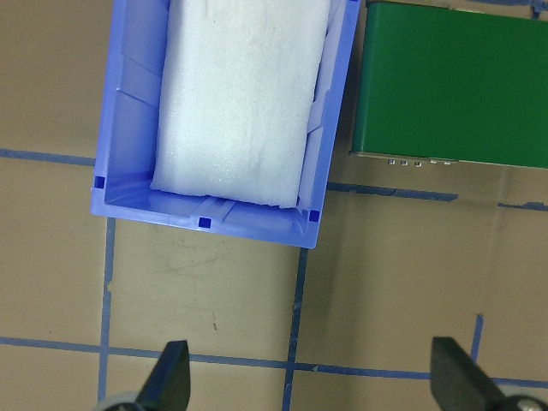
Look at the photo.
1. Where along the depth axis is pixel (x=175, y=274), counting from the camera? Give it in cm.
~48.9 cm.
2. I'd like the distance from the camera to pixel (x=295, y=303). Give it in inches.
~19.6 in.
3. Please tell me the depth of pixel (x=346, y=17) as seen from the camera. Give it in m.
~0.336 m.
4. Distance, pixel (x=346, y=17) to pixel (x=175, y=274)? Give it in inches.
~13.5 in.
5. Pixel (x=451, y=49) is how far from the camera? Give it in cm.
~40.2 cm.
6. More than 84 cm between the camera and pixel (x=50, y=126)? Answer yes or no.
No.
